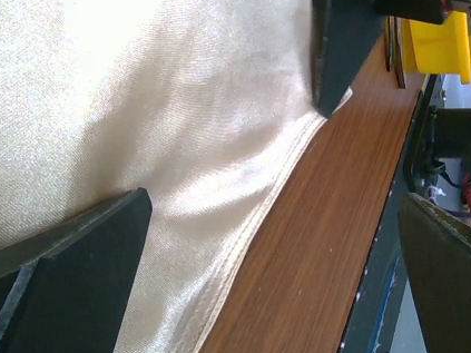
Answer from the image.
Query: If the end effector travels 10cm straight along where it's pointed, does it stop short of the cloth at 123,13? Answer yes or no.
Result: No.
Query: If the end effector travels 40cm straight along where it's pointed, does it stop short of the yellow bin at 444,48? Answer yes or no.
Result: No.
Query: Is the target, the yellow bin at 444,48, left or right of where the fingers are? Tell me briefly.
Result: To grasp the yellow bin at 444,48, the jaws have to slide right.
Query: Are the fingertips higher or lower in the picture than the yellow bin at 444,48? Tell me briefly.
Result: The fingertips are lower in the picture.
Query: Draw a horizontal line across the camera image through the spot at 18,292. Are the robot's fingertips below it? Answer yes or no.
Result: No.
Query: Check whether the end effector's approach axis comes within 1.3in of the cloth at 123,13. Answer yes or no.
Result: No.
